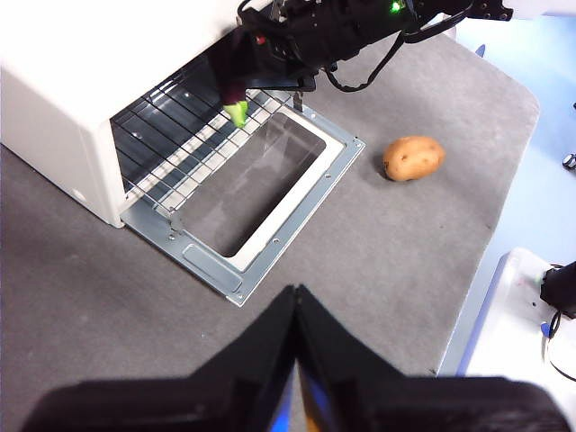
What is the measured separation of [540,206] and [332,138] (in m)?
1.490

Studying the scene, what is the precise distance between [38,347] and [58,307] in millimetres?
41

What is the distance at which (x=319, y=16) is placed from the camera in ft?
1.177

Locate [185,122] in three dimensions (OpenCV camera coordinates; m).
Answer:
(-0.147, -0.127, 0.554)

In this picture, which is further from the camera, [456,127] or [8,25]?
[456,127]

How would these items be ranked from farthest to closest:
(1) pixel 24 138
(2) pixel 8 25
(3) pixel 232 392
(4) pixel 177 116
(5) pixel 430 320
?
(4) pixel 177 116 > (5) pixel 430 320 > (1) pixel 24 138 > (2) pixel 8 25 > (3) pixel 232 392

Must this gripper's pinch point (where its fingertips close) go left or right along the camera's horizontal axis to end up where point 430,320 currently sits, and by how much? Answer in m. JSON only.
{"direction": "right", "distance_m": 0.170}

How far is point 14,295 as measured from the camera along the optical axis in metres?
0.415

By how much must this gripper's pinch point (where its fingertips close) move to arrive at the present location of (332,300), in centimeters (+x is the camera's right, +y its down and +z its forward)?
(4.5, 7.3, 37.5)

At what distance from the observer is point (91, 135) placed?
0.305 m

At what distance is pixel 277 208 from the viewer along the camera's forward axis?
49.1 centimetres

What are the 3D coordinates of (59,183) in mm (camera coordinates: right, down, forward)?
(-251, -36, 438)

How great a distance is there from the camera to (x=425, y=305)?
0.525 meters

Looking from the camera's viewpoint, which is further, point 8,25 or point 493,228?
point 493,228

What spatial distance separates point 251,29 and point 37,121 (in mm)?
202

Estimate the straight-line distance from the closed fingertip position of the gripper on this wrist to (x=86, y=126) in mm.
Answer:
252

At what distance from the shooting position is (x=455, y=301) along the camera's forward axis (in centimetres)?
53.8

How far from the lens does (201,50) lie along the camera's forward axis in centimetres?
36.1

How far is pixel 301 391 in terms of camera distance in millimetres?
441

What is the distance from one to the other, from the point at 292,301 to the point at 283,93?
50.3 centimetres

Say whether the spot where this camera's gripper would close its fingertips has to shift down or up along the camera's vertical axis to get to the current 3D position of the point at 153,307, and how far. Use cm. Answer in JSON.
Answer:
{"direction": "down", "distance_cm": 6.9}

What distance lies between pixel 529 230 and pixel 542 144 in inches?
20.81

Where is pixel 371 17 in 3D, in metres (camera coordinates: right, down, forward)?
(0.064, -0.166, 0.342)

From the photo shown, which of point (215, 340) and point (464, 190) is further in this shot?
point (464, 190)

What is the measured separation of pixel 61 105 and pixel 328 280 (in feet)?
1.108

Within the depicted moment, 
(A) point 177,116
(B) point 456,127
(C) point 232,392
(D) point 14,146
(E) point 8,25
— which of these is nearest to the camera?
(C) point 232,392

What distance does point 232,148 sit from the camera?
0.513 m
